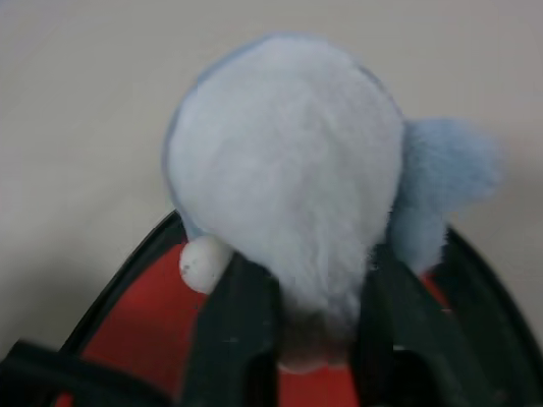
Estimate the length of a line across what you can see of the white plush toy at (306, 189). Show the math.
True span ≈ 4.6 cm
Edges: (187, 95), (375, 244)
Apparent span = √((375 − 187)² + (244 − 95)²) = 240 px
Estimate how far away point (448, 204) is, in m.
0.084
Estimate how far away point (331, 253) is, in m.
0.067
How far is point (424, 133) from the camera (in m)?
0.084
